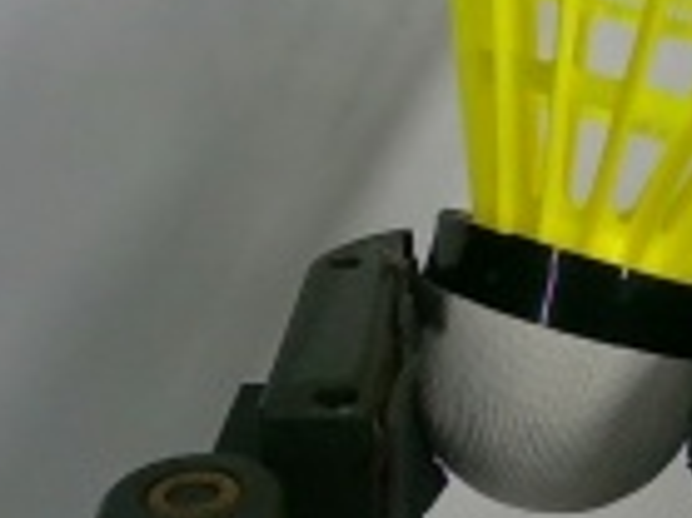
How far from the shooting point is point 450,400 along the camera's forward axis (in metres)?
0.090

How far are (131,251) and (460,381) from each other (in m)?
0.108

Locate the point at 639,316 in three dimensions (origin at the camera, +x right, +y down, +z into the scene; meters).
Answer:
(0.022, 0.004, 0.077)

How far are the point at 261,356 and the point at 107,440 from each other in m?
0.029

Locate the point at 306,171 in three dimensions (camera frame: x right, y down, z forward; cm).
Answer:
(-0.6, -1.5, 18.7)

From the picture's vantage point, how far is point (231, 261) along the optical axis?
0.187 meters

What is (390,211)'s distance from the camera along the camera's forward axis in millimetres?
187

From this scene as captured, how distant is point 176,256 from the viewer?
18.7cm

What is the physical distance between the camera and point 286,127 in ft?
0.613

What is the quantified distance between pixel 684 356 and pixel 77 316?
12.8 cm

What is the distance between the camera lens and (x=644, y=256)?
2.98 inches

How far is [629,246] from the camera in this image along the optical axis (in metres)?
0.076

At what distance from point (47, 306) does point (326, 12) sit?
0.068 metres

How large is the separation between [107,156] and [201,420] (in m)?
0.047

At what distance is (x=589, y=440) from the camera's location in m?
0.083

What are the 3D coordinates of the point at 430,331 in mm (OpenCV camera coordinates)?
(7, 6, 93)

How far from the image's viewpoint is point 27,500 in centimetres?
18.7
